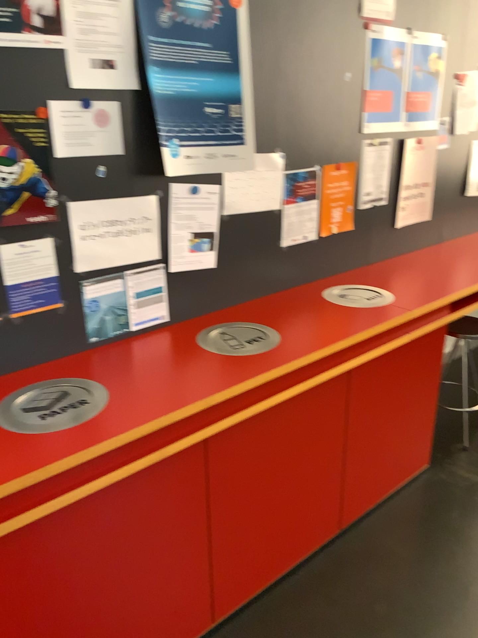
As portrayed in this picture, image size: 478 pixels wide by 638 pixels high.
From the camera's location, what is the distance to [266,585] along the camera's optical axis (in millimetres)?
1859

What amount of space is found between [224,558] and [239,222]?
1.15 m

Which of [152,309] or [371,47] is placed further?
[371,47]

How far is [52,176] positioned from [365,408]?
52.6 inches

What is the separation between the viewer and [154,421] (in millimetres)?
1324

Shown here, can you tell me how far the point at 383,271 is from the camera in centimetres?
244

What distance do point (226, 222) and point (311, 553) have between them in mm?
1283

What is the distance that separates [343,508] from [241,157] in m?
1.39

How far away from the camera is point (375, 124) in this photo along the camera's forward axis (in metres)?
2.34

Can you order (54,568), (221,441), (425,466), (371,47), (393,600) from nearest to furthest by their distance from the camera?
(54,568) < (221,441) < (393,600) < (371,47) < (425,466)

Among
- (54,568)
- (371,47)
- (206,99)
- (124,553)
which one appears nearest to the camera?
(54,568)

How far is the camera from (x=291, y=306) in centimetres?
207

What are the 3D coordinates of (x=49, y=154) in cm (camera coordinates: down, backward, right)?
(-43, -146, -52)

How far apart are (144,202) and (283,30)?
807mm

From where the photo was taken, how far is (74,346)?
1.66 meters

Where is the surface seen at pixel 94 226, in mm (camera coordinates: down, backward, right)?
(-257, -1601, -434)

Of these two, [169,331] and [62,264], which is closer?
[62,264]

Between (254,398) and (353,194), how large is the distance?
1.24 meters

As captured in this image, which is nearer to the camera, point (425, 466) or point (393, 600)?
point (393, 600)

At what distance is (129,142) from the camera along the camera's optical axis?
159 centimetres

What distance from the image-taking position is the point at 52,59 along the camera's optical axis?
1.40m

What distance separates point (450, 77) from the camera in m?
2.56

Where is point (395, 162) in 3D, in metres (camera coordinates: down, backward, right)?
(-0.70, -2.47, 0.74)
